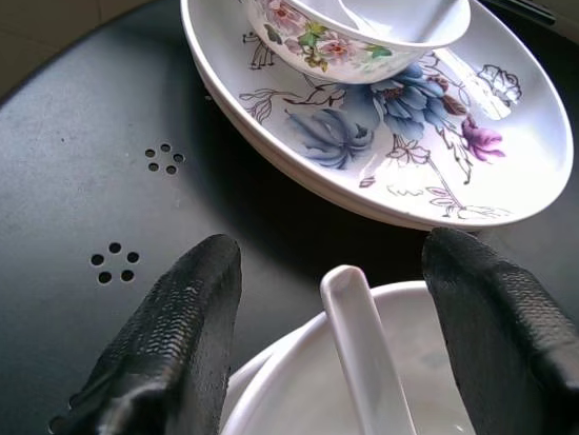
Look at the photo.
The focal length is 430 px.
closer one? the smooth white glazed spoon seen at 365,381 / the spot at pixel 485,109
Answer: smooth white glazed spoon seen at 365,381
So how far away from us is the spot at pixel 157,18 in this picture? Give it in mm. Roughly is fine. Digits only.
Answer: 227
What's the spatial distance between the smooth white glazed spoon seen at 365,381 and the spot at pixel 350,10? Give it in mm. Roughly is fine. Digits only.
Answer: 210
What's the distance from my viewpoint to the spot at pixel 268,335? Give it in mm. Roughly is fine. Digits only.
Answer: 155
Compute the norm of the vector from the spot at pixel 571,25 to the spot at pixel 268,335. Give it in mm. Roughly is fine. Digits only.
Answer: 451
